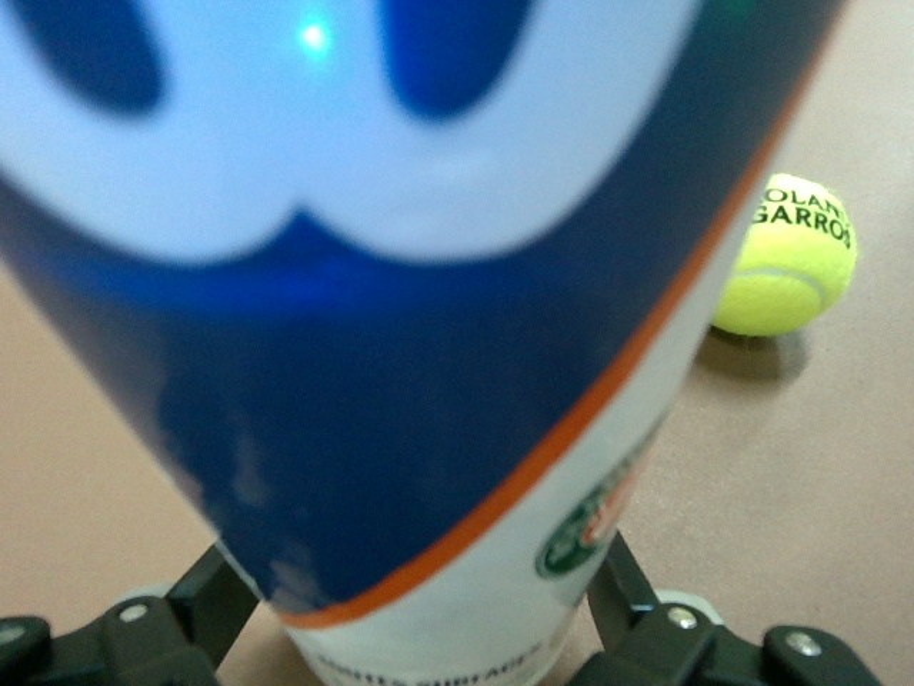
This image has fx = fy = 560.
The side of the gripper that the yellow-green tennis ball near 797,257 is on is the right.
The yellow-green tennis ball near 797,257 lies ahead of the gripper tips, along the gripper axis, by 0.049m.
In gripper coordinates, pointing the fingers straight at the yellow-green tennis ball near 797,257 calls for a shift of 0.135m to the right and 0.092m up.
